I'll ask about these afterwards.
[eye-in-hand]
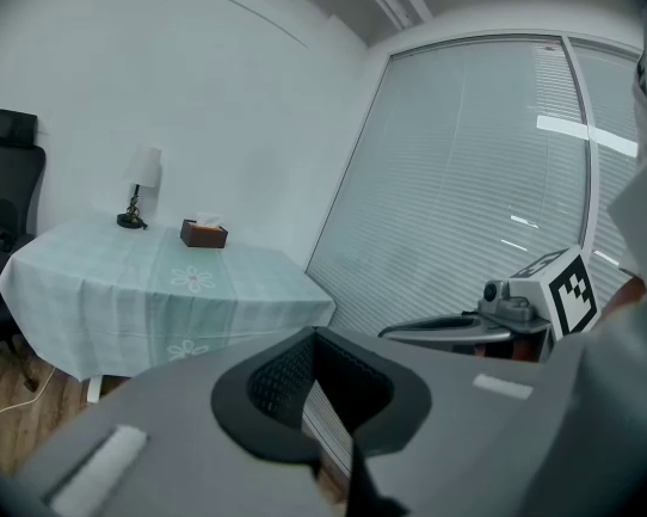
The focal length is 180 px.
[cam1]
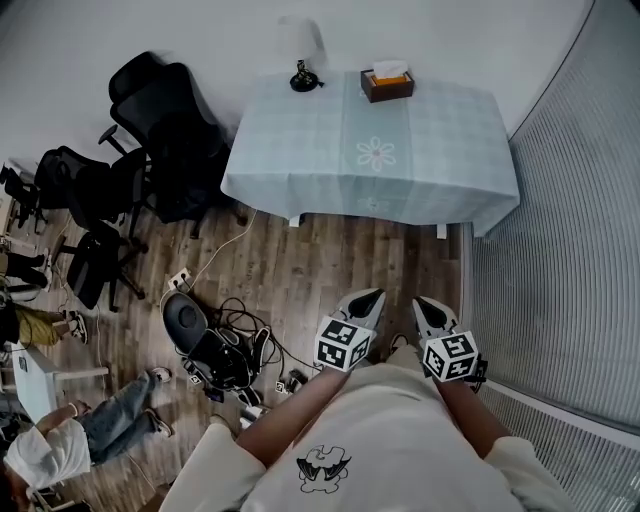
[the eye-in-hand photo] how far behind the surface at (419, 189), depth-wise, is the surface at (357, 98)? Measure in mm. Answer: Around 241 mm deeper.
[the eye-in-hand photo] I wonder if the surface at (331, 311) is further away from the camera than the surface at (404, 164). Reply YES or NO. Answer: YES.
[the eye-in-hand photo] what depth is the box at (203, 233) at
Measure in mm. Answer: Approximately 754 mm.
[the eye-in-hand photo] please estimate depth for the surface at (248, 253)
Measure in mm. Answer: Maybe 977 mm.
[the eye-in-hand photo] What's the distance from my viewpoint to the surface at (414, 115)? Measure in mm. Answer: That's 704 mm.
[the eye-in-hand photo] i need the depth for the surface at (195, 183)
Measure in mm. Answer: 789 mm from the camera.
